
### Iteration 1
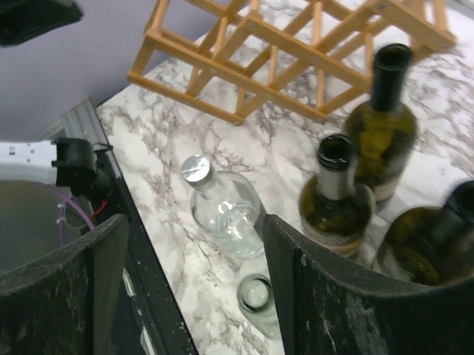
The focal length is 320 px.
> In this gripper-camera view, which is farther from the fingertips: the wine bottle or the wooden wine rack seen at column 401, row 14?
The wooden wine rack

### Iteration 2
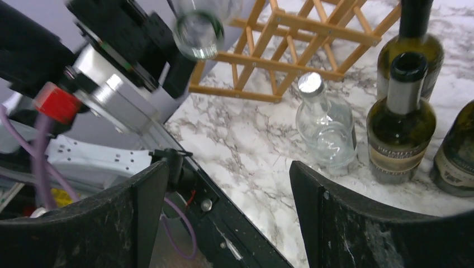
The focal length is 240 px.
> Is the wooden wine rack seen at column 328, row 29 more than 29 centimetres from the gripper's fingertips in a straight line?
Yes
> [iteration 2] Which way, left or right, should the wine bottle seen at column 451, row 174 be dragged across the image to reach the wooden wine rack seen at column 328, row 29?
Left
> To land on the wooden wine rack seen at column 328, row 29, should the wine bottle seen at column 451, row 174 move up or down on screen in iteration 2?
Up
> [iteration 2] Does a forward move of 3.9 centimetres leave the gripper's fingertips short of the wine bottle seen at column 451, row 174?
Yes
